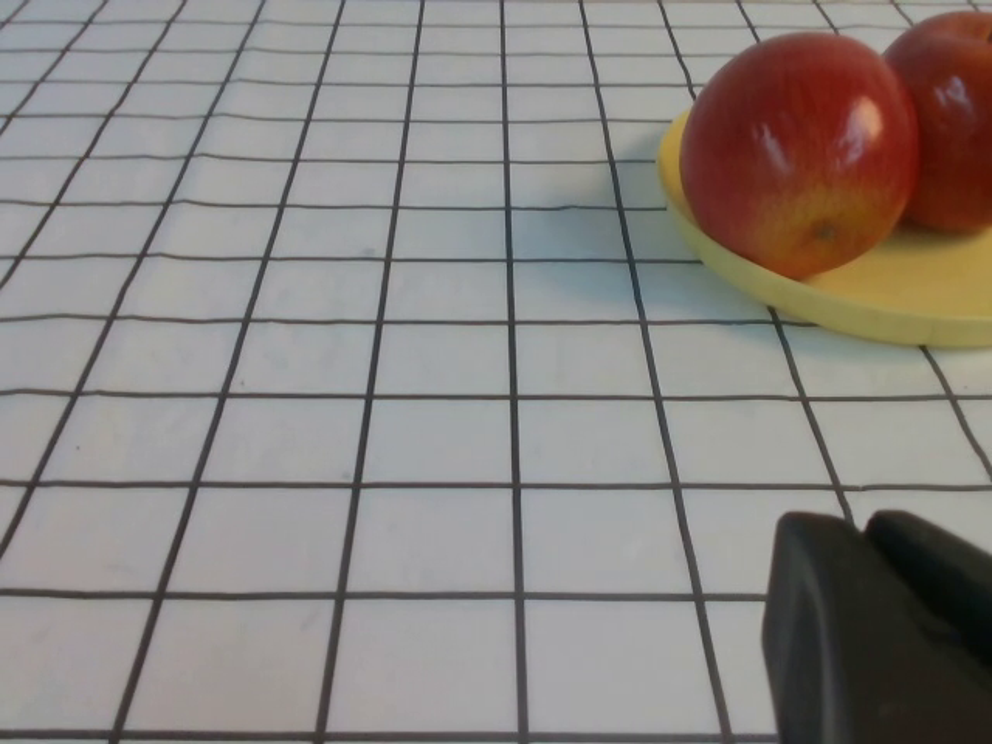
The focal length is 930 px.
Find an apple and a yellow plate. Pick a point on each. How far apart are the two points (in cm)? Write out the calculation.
Apple: at (800, 151), depth ~ 30.4 cm
Yellow plate: at (918, 287), depth ~ 35.1 cm
Difference in the image plane ~ 7.1 cm
Depth difference = 35.1 - 30.4 = 4.7 cm
Distance = sqrt(difference in the image plane**2 + depth difference**2) = sqrt(7.1**2 + 4.7**2) = 8.5 cm
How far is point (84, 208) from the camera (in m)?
0.398
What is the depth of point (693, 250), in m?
0.375
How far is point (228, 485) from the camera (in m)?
0.282
